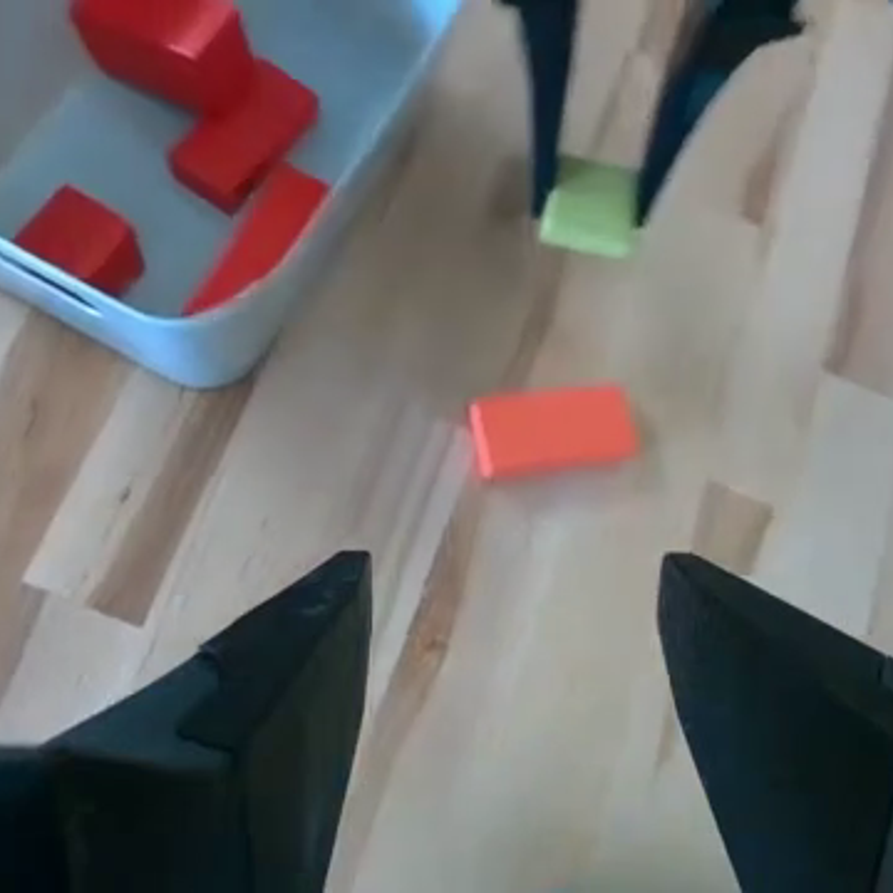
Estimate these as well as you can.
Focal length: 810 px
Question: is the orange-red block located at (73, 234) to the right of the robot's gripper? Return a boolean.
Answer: False

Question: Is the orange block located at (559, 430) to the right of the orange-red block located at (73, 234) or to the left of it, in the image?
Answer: Right

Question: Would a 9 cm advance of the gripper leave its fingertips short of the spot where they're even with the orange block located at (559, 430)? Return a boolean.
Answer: True

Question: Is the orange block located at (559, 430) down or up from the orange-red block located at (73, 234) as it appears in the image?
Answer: Down

